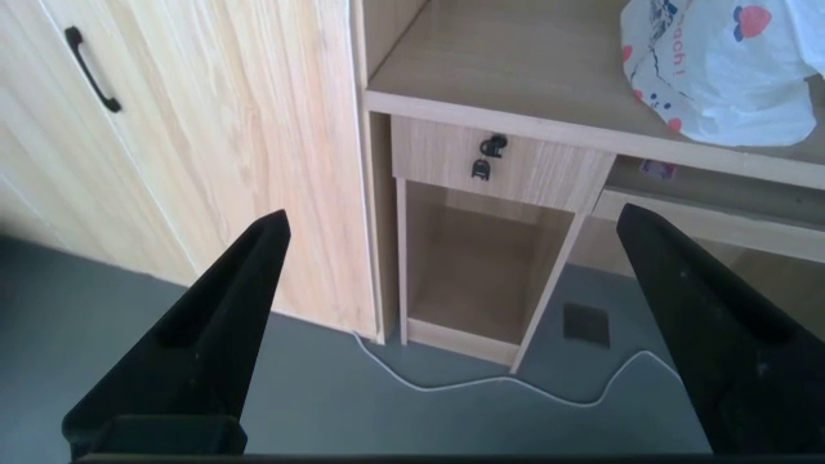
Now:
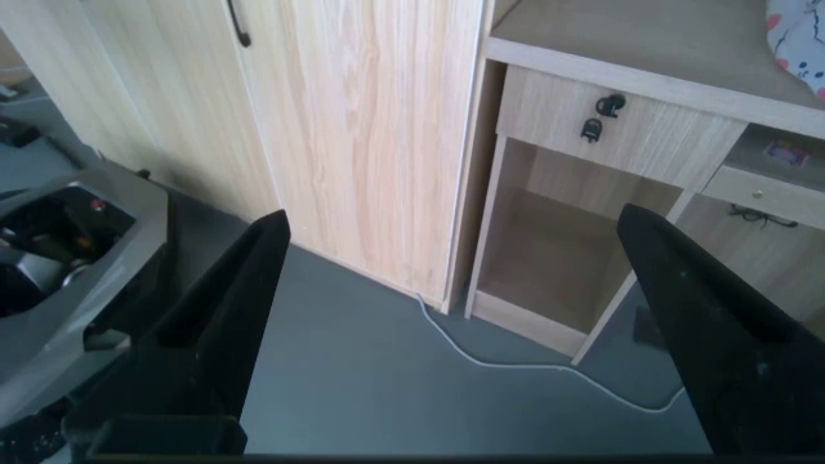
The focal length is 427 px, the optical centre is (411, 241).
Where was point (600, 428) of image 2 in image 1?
[542, 432]
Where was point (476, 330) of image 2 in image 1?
[414, 356]
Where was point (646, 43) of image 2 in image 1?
[519, 81]
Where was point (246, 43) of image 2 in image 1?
[115, 108]
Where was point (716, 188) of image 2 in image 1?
[602, 210]
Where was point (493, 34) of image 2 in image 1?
[370, 87]
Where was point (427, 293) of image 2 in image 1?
[360, 329]
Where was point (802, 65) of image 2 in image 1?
[653, 96]
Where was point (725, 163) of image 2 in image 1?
[605, 187]
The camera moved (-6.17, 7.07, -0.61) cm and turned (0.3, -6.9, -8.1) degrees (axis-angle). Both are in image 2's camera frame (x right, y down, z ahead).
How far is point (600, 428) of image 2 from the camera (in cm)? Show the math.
Same point in image 1: (542, 432)
Lens distortion: small
Corrected for the turn = (542, 432) rotated by (-0.3, 6.9, 8.1) degrees = (571, 464)
Disparity in y = 464 - 428 = 36 px
Pixels from centre = 464 - 241 = 223 px
Depth = (focal length × move down - pixels from centre × move ahead) / disparity = (427 × 7.07 - 223 × (-0.61)) / 36 = (3018.89 - (-136.03)) / 36 = 3154.92 / 36 = 87.6 cm
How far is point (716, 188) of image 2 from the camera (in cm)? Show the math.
Same point in image 1: (602, 210)
Lens distortion: small
Corrected for the turn = (602, 210) rotated by (-0.3, 6.9, 8.1) degrees = (670, 243)
Disparity in y = 243 - 188 = 55 px
Pixels from centre = 243 - 241 = 2 px
Depth = (focal length × move down - pixels from centre × move ahead) / disparity = (427 × 7.07 - 2 × (-0.61)) / 55 = (3018.89 - (-1.22)) / 55 = 3020.11 / 55 = 54.9 cm
